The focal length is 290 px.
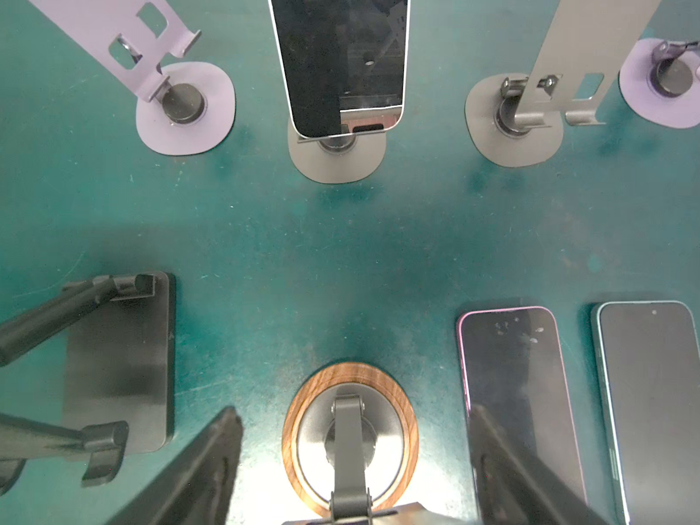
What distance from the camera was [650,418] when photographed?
0.682ft

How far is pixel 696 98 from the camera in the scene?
253 mm

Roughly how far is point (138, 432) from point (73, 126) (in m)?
0.239

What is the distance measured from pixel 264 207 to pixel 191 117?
3.87 inches

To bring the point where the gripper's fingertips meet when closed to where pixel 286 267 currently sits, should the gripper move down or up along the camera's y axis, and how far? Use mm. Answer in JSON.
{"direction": "up", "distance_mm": 44}

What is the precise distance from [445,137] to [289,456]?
25.9 cm

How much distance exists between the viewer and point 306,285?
0.229 meters

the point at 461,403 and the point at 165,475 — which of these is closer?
the point at 165,475

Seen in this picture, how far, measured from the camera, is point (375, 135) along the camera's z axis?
24.7 centimetres

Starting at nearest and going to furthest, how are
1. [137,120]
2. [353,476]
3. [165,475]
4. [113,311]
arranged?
[165,475], [353,476], [113,311], [137,120]

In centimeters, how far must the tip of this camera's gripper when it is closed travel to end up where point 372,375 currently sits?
12.0

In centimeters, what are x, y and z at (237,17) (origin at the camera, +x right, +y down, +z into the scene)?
(-10.3, -21.1, 26.7)

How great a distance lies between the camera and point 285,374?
21.9 cm

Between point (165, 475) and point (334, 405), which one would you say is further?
point (334, 405)

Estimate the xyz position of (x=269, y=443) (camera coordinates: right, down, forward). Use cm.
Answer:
(-5.6, 11.9, 21.2)

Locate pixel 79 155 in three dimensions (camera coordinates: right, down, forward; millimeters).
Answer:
(-225, -84, 246)

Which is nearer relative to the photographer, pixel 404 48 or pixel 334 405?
pixel 404 48

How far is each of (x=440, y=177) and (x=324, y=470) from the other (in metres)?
0.222

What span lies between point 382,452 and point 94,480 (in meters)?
0.162

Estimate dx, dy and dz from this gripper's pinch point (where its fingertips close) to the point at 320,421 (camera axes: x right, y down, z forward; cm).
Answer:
(-2.0, 5.3, 10.8)

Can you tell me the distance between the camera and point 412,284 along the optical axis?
0.750 feet

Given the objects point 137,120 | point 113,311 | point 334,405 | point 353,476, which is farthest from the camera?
point 137,120

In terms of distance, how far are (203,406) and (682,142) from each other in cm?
43.8

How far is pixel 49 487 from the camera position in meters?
0.208

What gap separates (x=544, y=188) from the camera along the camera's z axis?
240 mm

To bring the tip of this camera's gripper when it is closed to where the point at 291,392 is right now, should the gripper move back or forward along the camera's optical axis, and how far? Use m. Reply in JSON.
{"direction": "forward", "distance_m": 0.121}

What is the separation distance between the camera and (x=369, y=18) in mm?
149
